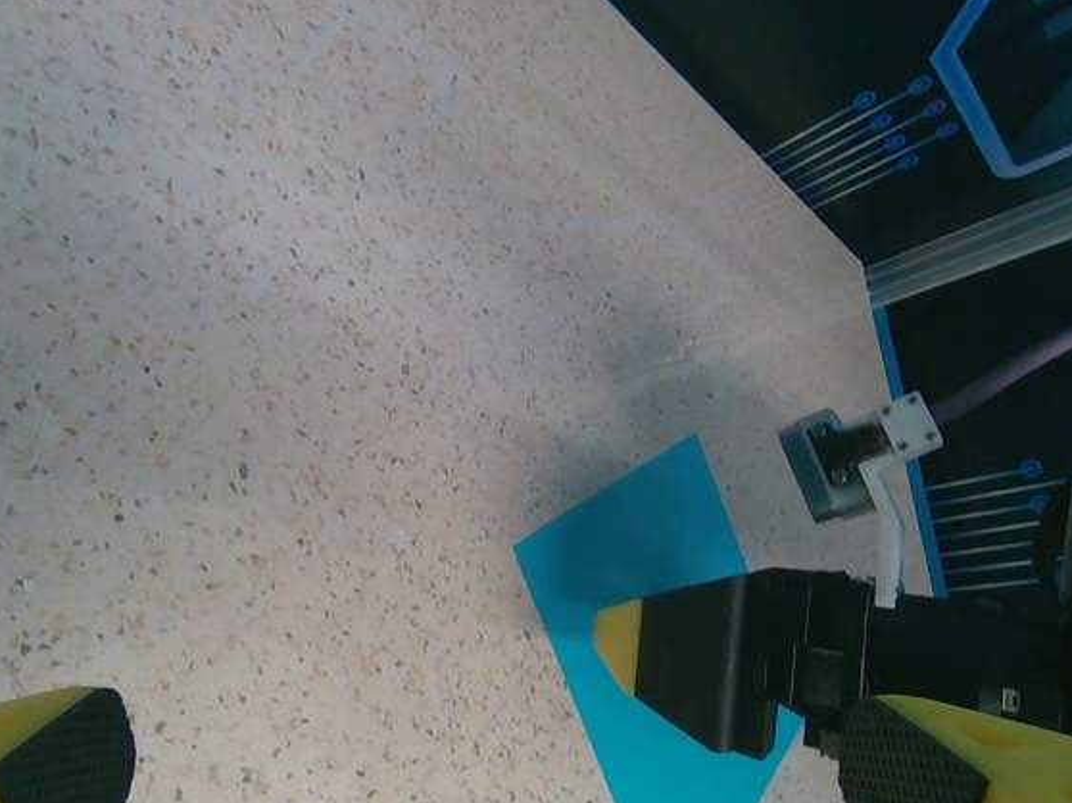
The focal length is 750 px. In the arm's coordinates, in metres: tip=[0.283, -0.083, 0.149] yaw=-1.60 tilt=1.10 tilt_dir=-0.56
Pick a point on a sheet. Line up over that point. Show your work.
Sheet: at (667, 540)
Where the gripper would land: (89, 741)
Offset right in the picture ~ 0.273 m
Offset up in the picture ~ 0.110 m
Picture right, in the arm's axes = (cos(yaw), sin(yaw)) = (cos(-1.60), sin(-1.60)) = (-0.029, -1.000)
Picture up, in the arm's axes = (-sin(yaw), cos(yaw)) = (1.000, -0.029)
Move = offset right * picture right + offset up * picture up = 0.273 * (-0.029, -1.000) + 0.110 * (1.000, -0.029) = (0.102, -0.276) m
Goal = tip + move = (0.283, -0.083) + (0.102, -0.276) = (0.385, -0.359) m
Length of the move = sqrt(0.102**2 + (-0.276)**2) = 0.294 m
Lined up to begin with (within 0.02 m)? 0.294 >= 0.02, so no
